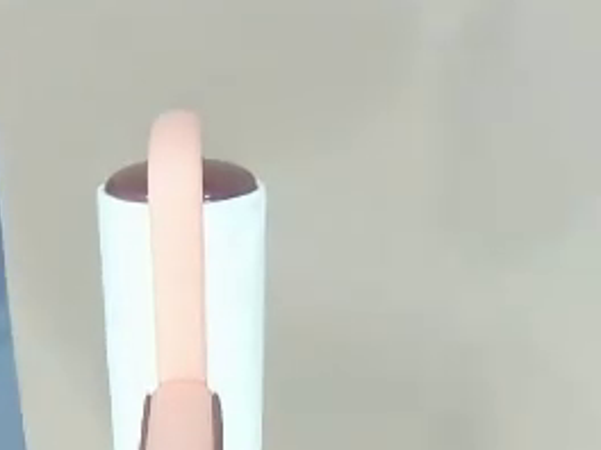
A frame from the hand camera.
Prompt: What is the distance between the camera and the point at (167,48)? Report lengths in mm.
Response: I'd estimate 356 millimetres.

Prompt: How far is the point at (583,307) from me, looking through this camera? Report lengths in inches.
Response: Roughly 15.2 inches.

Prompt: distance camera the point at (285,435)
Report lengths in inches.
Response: Around 15.4 inches.

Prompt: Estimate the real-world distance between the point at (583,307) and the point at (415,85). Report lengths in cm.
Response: Just about 13.4 centimetres.

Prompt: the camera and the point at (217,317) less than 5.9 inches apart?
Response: No.

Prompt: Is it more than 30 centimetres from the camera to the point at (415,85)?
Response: Yes.

